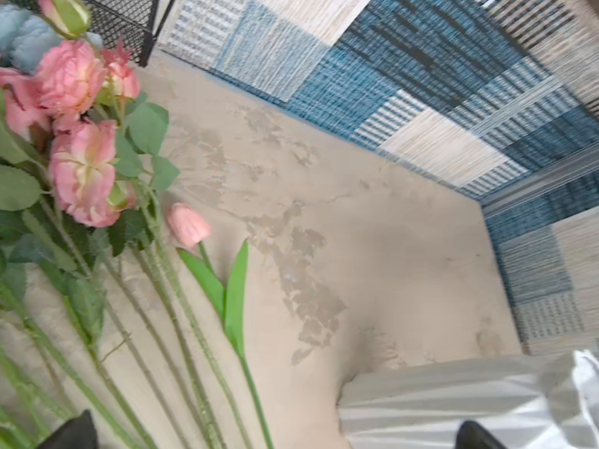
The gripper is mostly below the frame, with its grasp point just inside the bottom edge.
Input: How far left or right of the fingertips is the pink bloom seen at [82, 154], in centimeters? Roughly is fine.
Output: left 14 centimeters
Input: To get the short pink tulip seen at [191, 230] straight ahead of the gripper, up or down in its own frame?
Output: down
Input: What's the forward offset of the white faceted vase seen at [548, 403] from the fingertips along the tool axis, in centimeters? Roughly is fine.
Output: 13 centimeters
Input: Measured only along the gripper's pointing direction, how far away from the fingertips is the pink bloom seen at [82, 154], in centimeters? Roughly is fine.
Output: 20 centimeters
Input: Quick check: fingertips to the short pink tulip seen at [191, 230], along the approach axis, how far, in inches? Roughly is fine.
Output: 11 inches
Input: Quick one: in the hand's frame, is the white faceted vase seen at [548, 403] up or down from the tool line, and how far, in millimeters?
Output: down 149 millimeters
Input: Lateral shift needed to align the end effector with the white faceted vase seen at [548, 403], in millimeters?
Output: right 200 millimeters
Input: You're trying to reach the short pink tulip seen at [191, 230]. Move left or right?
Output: left
